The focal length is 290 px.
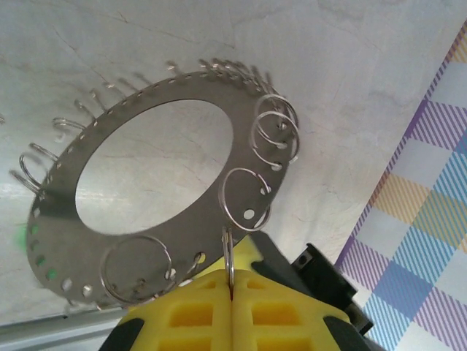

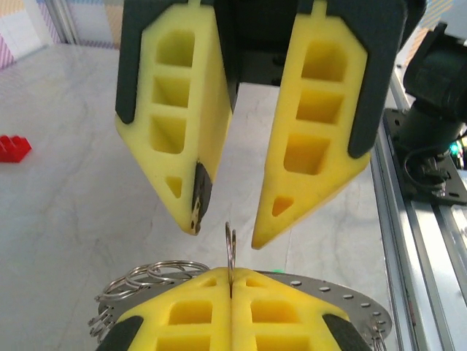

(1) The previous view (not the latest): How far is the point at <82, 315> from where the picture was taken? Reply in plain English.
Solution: The point at <82, 315> sits 10.9 in from the camera.
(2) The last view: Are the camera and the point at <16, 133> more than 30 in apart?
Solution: no
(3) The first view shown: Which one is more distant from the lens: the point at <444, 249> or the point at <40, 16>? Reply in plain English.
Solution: Comparing the point at <40, 16> and the point at <444, 249>, the more distant object is the point at <444, 249>.
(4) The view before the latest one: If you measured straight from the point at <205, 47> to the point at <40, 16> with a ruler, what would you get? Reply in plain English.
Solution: The estimated distance from the point at <40, 16> to the point at <205, 47> is 4.6 in.
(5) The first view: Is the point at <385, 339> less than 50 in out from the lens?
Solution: yes
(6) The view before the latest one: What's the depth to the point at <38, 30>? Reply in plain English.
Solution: From where the picture was taken, the point at <38, 30> is about 6.7 in away.
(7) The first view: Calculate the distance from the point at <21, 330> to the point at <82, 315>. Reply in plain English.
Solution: distance from the point at <21, 330> to the point at <82, 315> is roughly 1.9 in
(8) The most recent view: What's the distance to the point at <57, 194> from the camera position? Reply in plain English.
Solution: The point at <57, 194> sits 13.1 in from the camera.
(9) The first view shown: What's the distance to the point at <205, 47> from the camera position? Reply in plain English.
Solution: Measured from the camera, the point at <205, 47> is 9.4 in away.
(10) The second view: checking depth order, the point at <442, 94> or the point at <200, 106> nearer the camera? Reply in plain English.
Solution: In the comparison between the point at <442, 94> and the point at <200, 106>, the closer to the camera is the point at <200, 106>.
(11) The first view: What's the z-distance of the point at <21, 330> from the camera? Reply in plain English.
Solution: The camera's distance to the point at <21, 330> comes out to 9.7 in.
